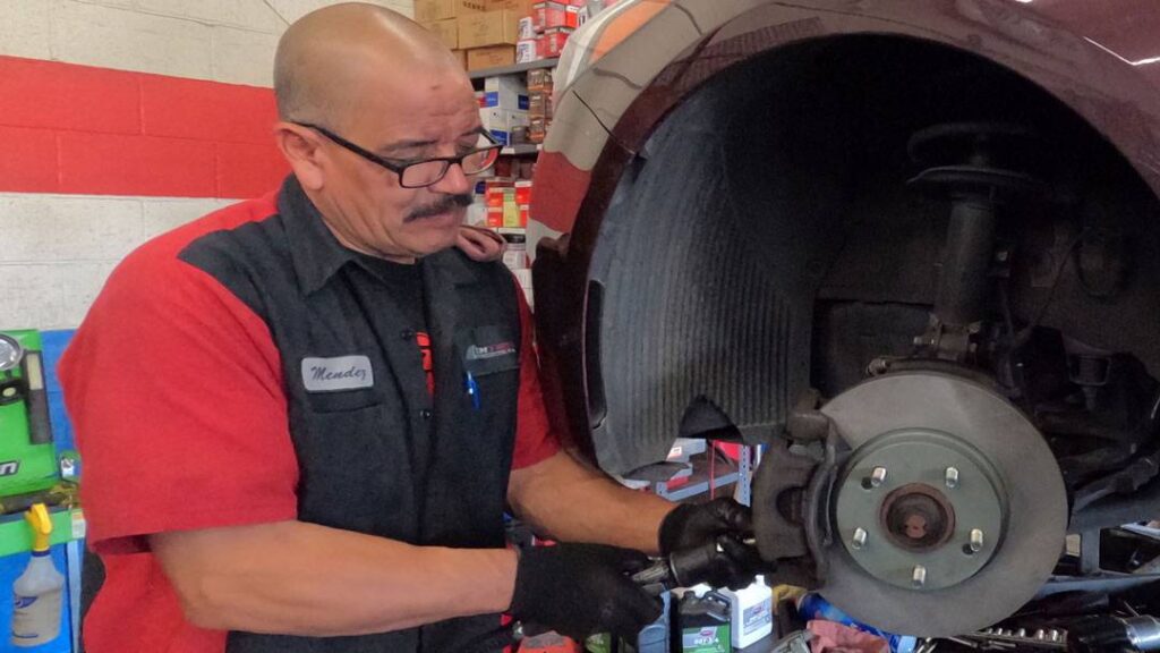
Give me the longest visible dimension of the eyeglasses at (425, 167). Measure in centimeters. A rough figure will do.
19 cm
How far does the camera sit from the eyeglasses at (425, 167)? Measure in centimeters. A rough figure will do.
124 cm
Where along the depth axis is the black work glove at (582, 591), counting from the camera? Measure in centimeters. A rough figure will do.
117 cm
